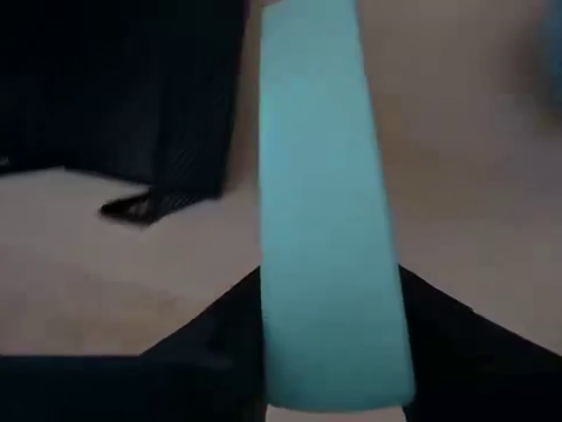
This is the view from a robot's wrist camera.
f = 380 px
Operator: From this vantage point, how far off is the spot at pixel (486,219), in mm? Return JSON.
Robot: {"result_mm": 286}
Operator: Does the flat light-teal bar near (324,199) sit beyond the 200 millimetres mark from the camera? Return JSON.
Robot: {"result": false}
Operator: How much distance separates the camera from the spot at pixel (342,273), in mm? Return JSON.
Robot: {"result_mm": 77}
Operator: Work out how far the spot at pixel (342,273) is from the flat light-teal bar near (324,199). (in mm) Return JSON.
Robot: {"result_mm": 17}
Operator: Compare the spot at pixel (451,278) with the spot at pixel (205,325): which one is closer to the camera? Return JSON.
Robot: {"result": "spot at pixel (205,325)"}
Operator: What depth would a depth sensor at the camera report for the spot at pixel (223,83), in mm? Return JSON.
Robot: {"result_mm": 300}
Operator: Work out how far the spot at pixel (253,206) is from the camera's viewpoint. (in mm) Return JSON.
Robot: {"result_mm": 324}
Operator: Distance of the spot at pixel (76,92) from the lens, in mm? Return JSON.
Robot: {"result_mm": 326}
